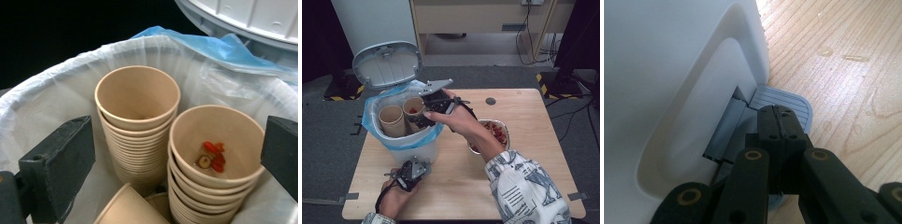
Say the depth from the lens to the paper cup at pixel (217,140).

8 in

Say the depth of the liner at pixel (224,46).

6 in

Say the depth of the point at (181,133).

7 in

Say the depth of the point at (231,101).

7 in

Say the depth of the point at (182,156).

8 in

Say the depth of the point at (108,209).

7 in

